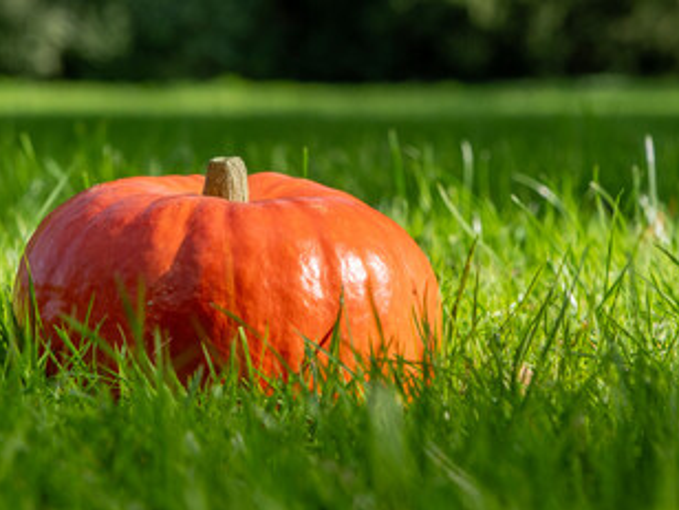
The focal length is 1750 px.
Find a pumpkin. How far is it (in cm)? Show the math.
Location: (230, 277)
Opposite edges: (23, 263), (437, 290)
Size in the image = √((437 - 23)² + (290 - 263)²) = 415 px
Real size ≈ 21.5 cm
Distance from the camera = focal length × real size / size in the image = 1750 × 21.5 / 415 = 90.7 cm
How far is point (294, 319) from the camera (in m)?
0.90
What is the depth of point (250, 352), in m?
0.90
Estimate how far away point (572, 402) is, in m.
0.79
